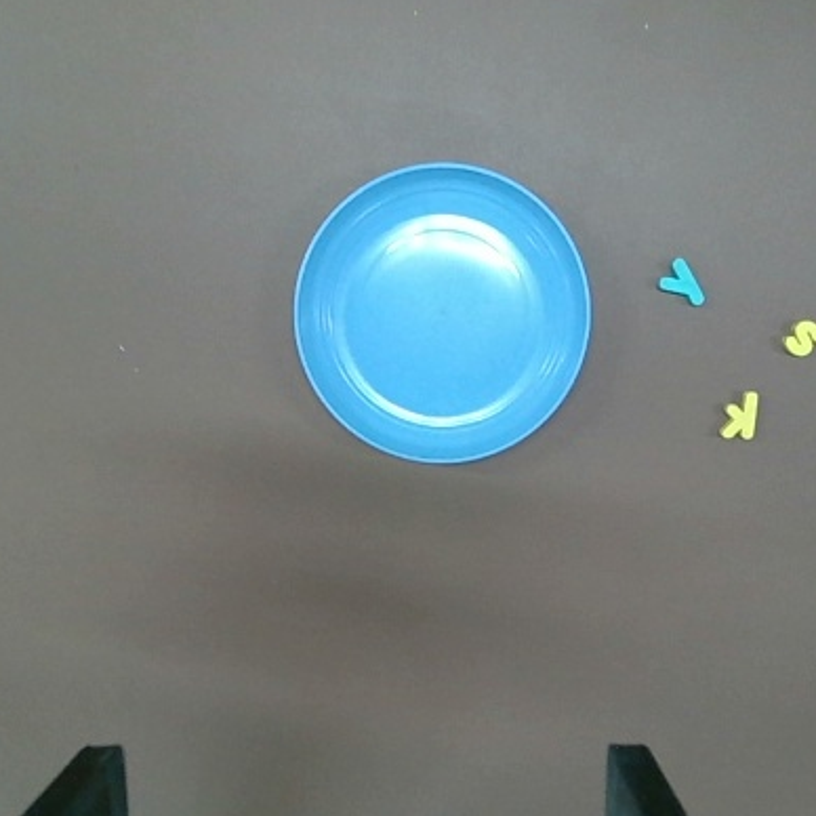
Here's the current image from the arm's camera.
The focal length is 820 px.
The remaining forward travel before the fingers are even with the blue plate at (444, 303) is 16.0 in.
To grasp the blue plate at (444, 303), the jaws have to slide right.
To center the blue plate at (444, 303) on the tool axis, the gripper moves 1.0 in right and 5.1 in up.
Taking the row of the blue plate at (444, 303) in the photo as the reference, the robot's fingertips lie below it.
